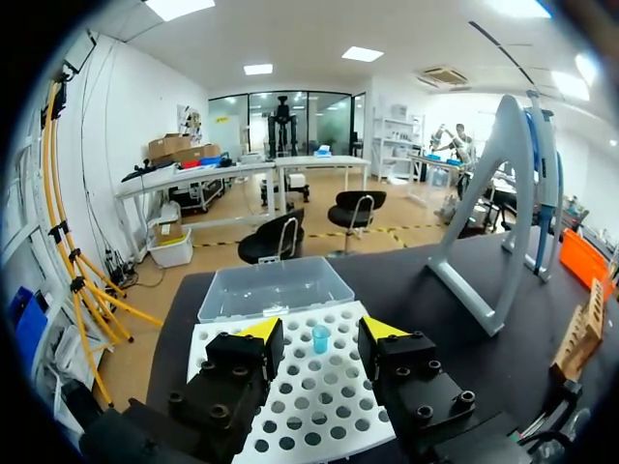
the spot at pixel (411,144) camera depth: 4.09 m
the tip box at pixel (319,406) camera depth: 0.08 m
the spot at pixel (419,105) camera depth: 3.80 m
